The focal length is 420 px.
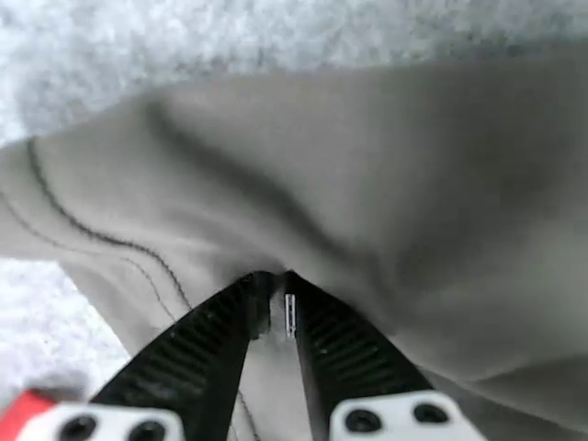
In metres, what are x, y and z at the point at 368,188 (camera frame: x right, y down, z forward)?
(0.021, -0.007, 0.104)

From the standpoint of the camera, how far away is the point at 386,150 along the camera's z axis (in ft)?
0.323

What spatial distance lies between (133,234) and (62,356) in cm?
6.7

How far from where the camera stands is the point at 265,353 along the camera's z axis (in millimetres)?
139

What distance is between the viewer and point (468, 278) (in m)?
0.120

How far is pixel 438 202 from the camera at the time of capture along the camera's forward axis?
107mm

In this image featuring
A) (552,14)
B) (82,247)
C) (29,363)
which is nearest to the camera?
(552,14)

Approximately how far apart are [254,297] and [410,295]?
46 mm

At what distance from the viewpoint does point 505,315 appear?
0.126 m

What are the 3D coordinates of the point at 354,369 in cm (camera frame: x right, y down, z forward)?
(1.5, 3.2, 8.8)

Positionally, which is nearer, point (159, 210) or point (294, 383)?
point (159, 210)

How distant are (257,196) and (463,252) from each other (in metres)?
0.059

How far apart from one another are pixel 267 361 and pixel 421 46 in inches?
4.15

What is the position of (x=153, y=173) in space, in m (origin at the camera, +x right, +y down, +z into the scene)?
(-0.030, -0.010, 0.098)

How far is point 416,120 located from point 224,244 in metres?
0.058

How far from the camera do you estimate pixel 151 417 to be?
7.4cm

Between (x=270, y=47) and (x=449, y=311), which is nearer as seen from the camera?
(x=270, y=47)

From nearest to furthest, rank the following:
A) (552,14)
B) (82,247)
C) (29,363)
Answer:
(552,14), (82,247), (29,363)

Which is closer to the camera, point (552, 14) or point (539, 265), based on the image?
point (552, 14)

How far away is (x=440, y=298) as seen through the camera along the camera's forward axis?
0.406 feet

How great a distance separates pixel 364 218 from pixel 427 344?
0.052 m

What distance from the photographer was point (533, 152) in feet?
0.320

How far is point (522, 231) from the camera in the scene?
0.110m
